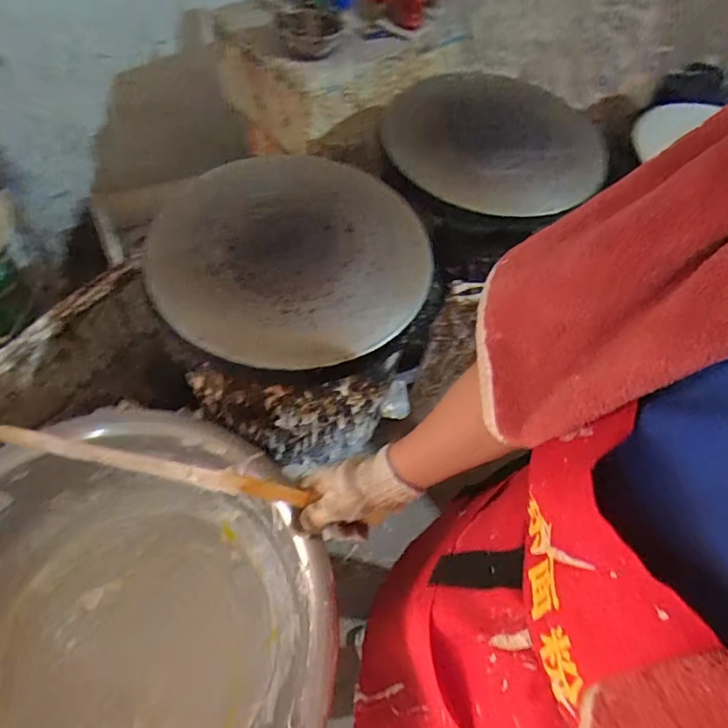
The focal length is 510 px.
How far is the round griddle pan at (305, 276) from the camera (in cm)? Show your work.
Endpoints: (142, 265), (434, 265)
Physical size ≈ 40.0 cm
Size in the image = 434 - 142 = 292 px
Distance from the camera = focal length × physical size / size in the image = 510 × 40.0 / 292 = 69.9 cm
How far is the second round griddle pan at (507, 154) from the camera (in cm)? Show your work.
Endpoints: (382, 118), (608, 174)
Physical size ≈ 40.7 cm
Size in the image = √((608 - 382)² + (174 - 118)²) = 233 px
Distance from the camera = focal length × physical size / size in the image = 510 × 40.7 / 233 = 89.1 cm
